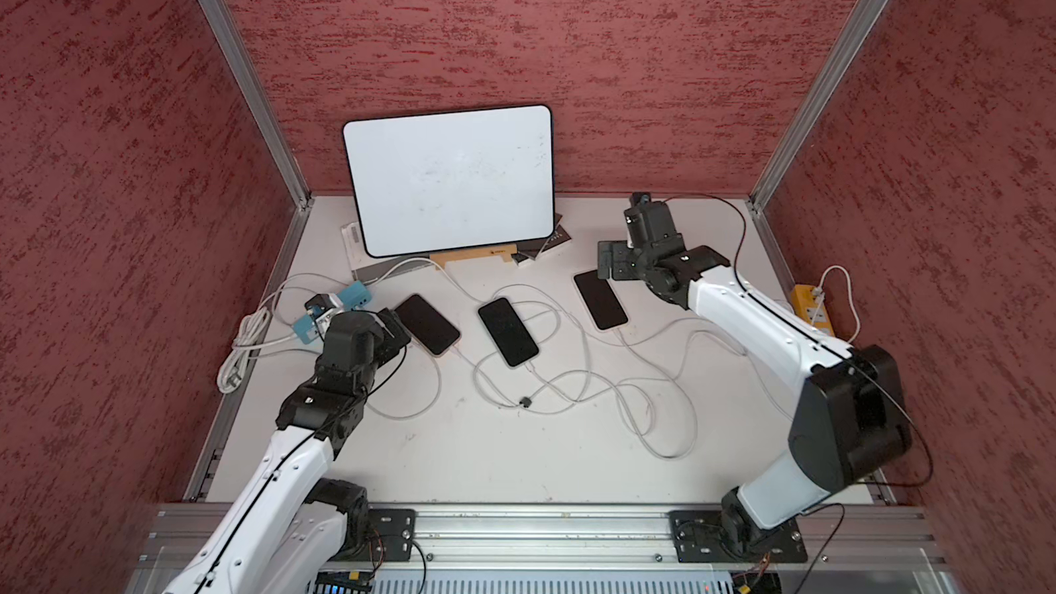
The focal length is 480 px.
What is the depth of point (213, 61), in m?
0.909
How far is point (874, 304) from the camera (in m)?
0.891
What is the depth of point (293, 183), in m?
1.222
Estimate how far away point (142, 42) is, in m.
0.730
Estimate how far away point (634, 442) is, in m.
0.854
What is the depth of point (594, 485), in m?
0.802
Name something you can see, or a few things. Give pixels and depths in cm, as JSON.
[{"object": "phone in grey case", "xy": [514, 342], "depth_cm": 97.4}, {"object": "white usb-c charging cable", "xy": [438, 371], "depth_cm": 93.5}, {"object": "aluminium front rail", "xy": [565, 540], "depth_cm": 76.7}, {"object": "wooden whiteboard stand", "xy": [481, 252], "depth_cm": 105.4}, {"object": "white whiteboard black frame", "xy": [438, 180], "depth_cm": 99.2}, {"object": "white blue-strip power cord", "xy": [256, 321], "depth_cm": 99.7}]
